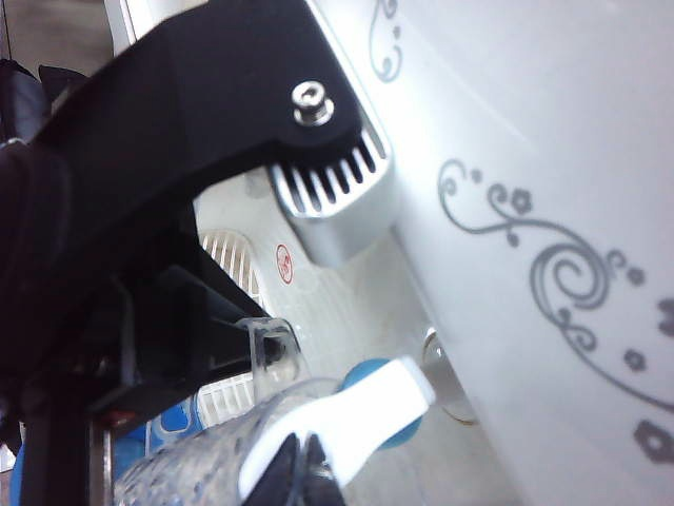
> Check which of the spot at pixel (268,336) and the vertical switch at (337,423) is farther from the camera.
The spot at pixel (268,336) is farther.
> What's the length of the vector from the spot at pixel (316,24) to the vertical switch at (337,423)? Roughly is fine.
Roughly 8 centimetres.
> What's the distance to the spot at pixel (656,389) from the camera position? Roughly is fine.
Somewhere near 7 centimetres.
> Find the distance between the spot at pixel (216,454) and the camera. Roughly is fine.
Roughly 14 centimetres from the viewpoint.
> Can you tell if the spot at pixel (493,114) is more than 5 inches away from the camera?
No.
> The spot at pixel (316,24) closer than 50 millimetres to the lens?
No.
